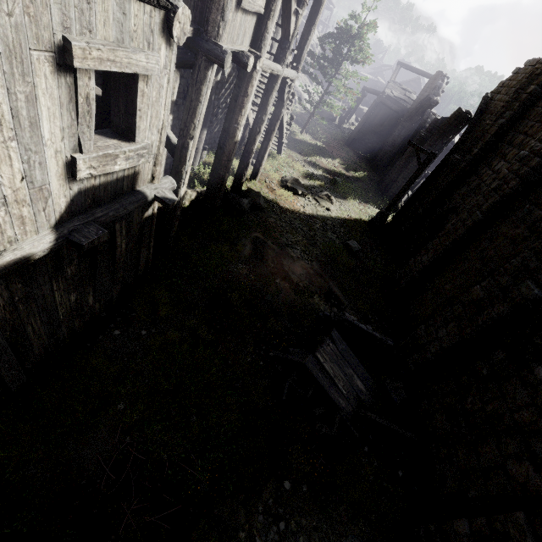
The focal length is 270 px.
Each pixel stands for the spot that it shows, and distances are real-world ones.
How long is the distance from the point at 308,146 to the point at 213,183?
547 inches

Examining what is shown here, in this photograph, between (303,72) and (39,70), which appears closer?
(39,70)

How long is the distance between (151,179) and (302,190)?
11252 millimetres

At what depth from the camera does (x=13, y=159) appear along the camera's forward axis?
8.44ft

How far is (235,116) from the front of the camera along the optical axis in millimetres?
7648

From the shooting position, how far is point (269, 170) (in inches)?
608

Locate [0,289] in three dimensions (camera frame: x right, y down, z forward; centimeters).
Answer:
(-309, 21, 309)

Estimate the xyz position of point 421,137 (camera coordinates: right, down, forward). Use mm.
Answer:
(10704, -9498, 19297)

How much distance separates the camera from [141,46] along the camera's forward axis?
3.25 m

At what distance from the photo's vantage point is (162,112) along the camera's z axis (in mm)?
4164

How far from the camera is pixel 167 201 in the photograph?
16.5 ft

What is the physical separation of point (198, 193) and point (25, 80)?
7841mm

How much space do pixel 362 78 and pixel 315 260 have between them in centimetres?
1603

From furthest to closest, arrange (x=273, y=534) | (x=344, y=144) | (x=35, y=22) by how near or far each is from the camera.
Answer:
(x=344, y=144) > (x=273, y=534) > (x=35, y=22)

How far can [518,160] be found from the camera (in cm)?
884

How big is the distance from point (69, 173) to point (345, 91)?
21.7 metres

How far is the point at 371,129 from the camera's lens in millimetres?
27125

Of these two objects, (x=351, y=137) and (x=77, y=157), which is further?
(x=351, y=137)

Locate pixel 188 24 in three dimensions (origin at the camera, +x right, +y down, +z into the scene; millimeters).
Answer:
(-1114, -3319, 3656)

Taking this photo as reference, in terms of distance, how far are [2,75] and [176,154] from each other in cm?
431

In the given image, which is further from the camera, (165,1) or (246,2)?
(246,2)

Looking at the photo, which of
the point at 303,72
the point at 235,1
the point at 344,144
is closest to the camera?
the point at 235,1

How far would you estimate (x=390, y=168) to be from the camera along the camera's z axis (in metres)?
22.4
